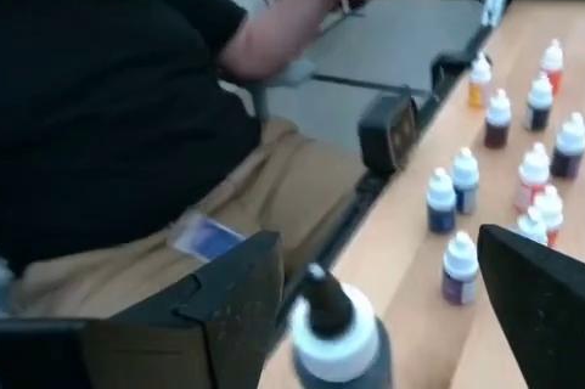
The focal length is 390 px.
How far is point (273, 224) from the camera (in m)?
0.644
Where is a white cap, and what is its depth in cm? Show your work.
Position in the image: (466, 175)
Edge pixels: (465, 147), (465, 186)
Span in pixels = 186 - 147 = 39 px
Real span ≈ 2.6 cm
Distance = focal length × real span / span in pixels = 390 × 2.6 / 39 = 26.0 cm
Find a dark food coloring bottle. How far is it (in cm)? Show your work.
Position in the image: (571, 139)
Edge pixels: (564, 177), (577, 113)
Span in pixels = √((577 - 564)² + (177 - 113)²) = 65 px
Real span ≈ 4.7 cm
Distance = focal length × real span / span in pixels = 390 × 4.7 / 65 = 28.2 cm
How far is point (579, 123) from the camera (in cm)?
26.8
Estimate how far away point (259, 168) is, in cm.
70.2
